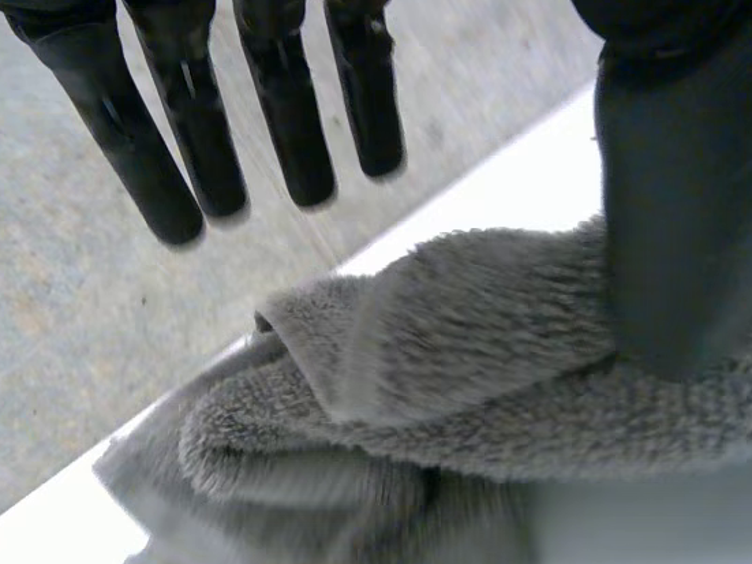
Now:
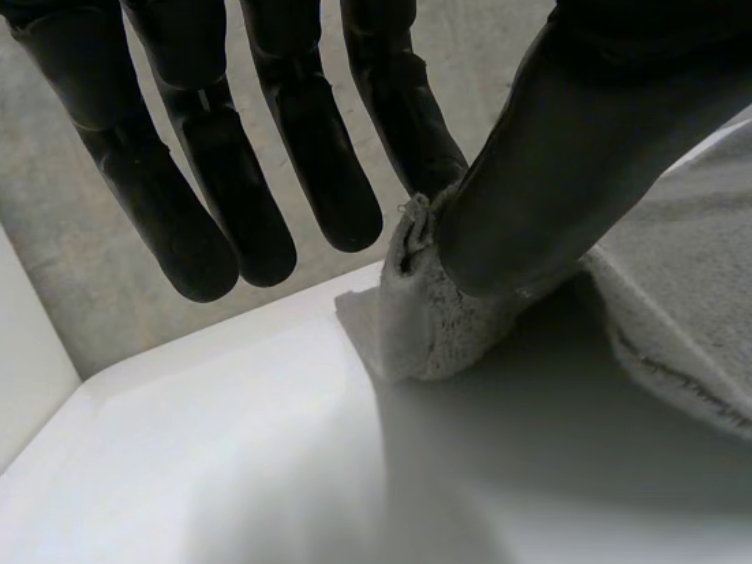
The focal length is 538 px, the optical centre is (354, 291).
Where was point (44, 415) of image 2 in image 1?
out of view
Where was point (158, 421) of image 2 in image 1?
out of view
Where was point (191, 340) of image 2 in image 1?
[18, 512]
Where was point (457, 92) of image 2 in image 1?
[251, 164]
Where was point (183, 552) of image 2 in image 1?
out of view
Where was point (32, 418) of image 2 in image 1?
out of view
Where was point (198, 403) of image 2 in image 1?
out of view
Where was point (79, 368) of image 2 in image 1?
out of view
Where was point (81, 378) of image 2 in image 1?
out of view
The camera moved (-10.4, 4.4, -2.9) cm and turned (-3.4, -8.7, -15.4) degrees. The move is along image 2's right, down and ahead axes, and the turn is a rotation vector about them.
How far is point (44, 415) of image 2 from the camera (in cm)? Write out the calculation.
In image 1: out of view, so can't triangulate
Depth by eye: about 50.9 cm
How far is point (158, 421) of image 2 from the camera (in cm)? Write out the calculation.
In image 1: out of view, so can't triangulate
Depth by eye: about 39.2 cm
